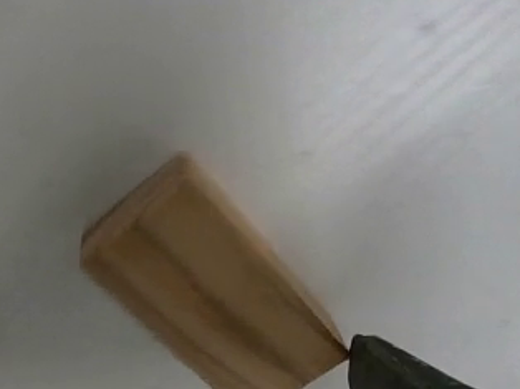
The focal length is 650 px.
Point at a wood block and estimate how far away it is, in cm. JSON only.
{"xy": [174, 252], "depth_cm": 13.2}
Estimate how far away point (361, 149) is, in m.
0.134
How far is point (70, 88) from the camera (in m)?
0.123
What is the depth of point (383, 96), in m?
0.129
